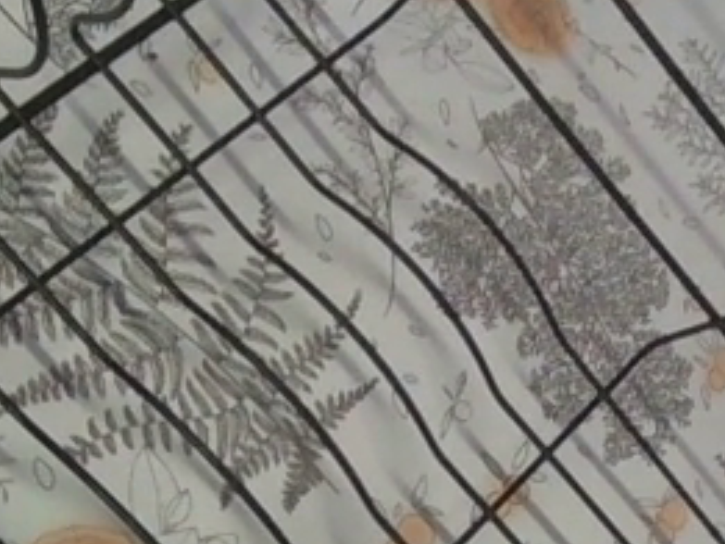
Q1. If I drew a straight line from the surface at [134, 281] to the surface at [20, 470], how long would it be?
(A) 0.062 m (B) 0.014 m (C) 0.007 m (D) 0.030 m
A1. A

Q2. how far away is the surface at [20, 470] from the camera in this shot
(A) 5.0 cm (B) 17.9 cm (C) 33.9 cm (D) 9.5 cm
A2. C

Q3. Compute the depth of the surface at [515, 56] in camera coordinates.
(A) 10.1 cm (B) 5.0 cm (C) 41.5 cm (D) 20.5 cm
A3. C

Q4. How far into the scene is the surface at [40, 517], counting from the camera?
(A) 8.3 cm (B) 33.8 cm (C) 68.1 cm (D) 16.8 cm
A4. B

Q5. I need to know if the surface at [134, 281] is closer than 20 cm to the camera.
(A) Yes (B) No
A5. B

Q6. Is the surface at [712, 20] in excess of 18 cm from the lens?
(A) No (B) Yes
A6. B

